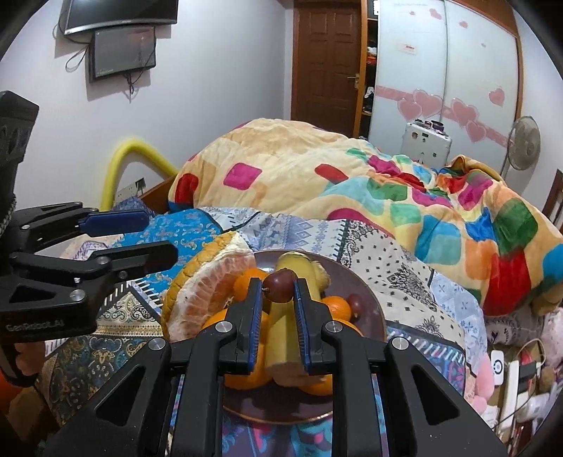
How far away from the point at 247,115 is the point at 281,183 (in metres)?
1.75

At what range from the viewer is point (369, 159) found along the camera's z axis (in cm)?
73.5

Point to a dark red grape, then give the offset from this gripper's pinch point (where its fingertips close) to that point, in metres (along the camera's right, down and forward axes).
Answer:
(355, 303), offset (0.080, 0.035, 0.072)

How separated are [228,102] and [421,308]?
193.1 cm

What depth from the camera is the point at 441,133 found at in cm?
110.4

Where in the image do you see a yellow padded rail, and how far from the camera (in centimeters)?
(134,145), 97.3 centimeters

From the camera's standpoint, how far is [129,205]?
0.54 meters

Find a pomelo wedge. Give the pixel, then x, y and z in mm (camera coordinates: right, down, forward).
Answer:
(207, 291), at (-53, 46, 160)

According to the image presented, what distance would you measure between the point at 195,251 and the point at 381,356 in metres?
0.27

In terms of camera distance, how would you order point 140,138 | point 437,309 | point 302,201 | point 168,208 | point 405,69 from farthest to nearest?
point 405,69, point 140,138, point 168,208, point 302,201, point 437,309

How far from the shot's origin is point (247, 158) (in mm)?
595

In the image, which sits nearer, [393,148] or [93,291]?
[93,291]

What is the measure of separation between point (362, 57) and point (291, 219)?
5.929 ft

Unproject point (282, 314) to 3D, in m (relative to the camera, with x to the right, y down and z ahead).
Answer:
(0.005, 0.050, 0.127)

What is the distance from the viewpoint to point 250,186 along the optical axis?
0.52 metres

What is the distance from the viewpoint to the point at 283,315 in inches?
4.97

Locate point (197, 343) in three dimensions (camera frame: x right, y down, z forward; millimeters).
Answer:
(-28, 39, 67)

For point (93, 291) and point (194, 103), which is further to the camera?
point (194, 103)

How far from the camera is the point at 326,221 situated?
39.6 centimetres

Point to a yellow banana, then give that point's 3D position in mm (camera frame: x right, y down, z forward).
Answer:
[285,327], at (6, 54, 117)

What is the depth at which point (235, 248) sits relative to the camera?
0.18 meters
